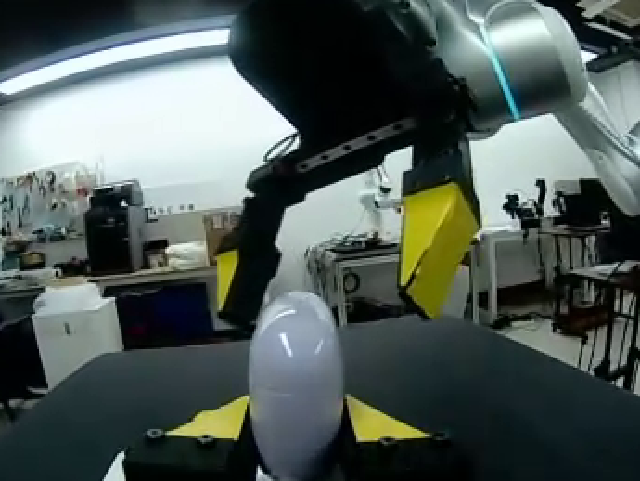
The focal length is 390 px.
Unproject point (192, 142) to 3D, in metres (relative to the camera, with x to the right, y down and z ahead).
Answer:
(-1.037, -0.809, 3.011)

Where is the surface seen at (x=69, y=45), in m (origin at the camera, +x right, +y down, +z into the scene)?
(-2.134, -1.713, 2.567)

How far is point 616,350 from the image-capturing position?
1898 millimetres

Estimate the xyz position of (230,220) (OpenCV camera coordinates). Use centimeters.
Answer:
(-57.0, -13.3, 247.0)

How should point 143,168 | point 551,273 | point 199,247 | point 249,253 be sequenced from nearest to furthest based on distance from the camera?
1. point 249,253
2. point 199,247
3. point 143,168
4. point 551,273

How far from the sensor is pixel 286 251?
10.038 feet

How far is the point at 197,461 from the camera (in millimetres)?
72

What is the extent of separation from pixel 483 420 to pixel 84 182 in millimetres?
3389

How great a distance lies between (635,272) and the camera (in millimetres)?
796

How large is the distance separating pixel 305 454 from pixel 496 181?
3.609 m

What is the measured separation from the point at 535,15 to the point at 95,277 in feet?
9.196

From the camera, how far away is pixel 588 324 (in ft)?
7.872

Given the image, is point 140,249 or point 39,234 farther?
point 39,234

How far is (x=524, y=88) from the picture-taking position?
0.282 meters

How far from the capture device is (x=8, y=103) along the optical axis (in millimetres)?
2805

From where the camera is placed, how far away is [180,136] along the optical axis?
3.002 metres

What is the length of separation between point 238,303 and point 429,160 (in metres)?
0.105

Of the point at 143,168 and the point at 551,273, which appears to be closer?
the point at 143,168

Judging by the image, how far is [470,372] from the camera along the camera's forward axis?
1.457 ft

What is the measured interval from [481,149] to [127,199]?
9.752 feet

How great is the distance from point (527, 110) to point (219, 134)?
300.5 cm

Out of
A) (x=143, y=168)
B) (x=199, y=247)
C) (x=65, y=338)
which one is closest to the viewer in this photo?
(x=65, y=338)

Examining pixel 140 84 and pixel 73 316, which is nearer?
pixel 73 316
